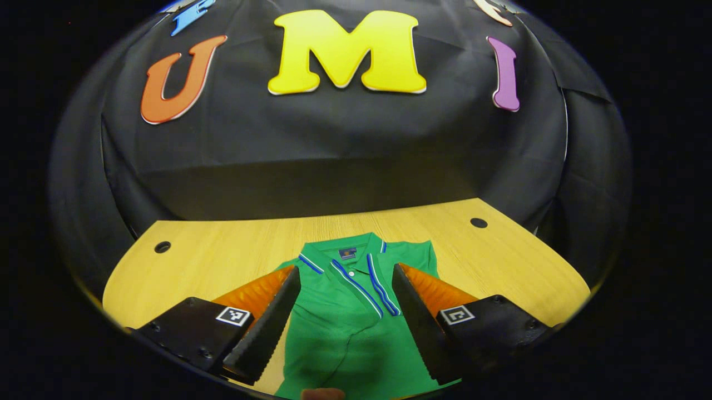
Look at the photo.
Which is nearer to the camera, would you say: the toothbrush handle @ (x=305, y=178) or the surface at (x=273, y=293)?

Not visible.

farther from camera: the surface at (x=257, y=270) than the surface at (x=276, y=308)? Yes or no?

Yes.

How far is the pale wooden worktop @ (x=222, y=256) from where the picture was taken? A rough figure will do.

28 centimeters.

